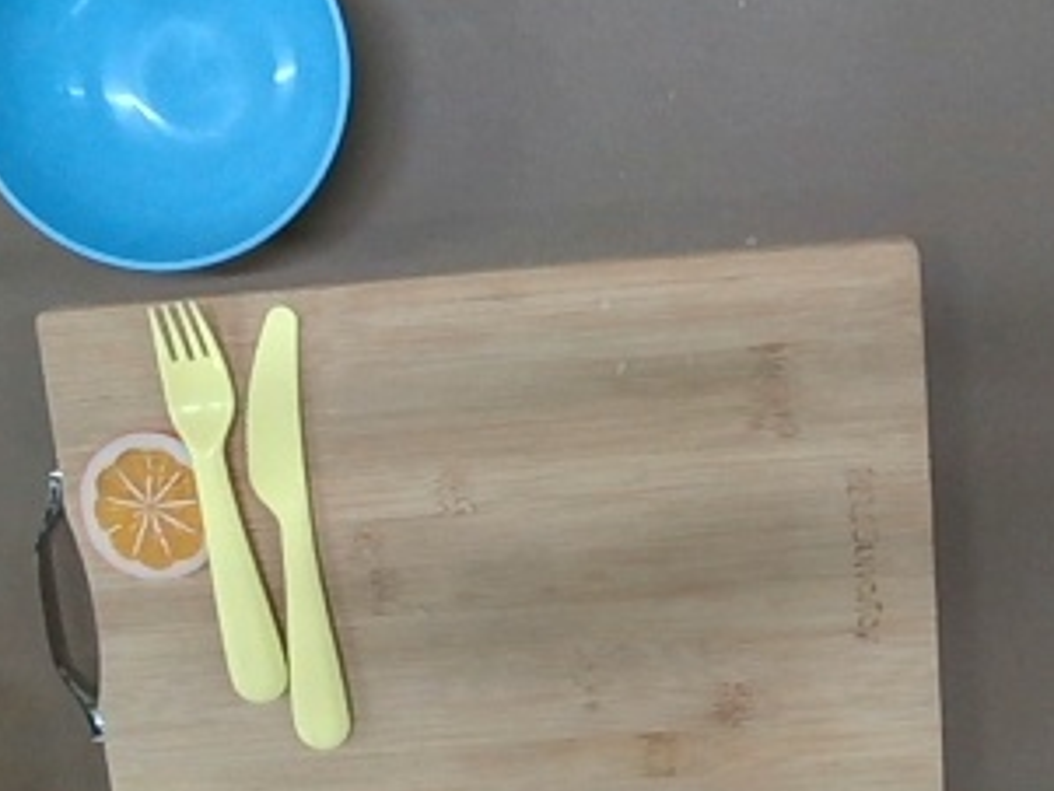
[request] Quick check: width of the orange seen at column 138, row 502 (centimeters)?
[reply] Roughly 4.4 centimeters.
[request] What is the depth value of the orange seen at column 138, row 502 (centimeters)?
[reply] Roughly 51.4 centimeters.
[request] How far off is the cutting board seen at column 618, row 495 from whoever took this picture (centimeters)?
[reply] Roughly 51.2 centimeters.
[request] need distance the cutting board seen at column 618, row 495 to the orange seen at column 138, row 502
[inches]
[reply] Roughly 7.2 inches.
